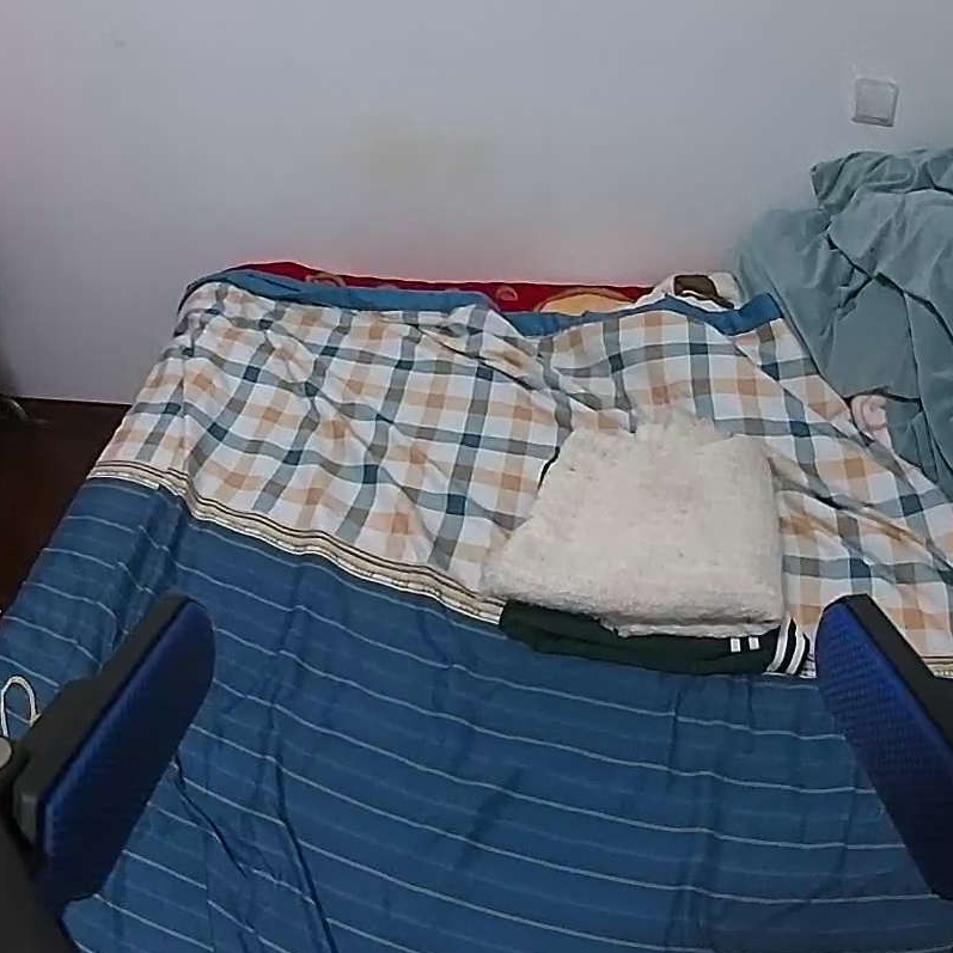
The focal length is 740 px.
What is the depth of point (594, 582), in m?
0.684
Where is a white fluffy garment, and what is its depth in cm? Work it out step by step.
Pixel: (653, 529)
Endpoints: (518, 527), (779, 527)
Apparent span = 779 - 518 = 261 px
Actual span ≈ 26.7 cm
Depth = focal length * actual span / apparent span = 740 * 26.7 / 261 = 75.7 cm
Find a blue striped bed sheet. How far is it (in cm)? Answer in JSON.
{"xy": [427, 868], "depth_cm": 53.7}
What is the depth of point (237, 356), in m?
1.141
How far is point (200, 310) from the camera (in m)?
1.251
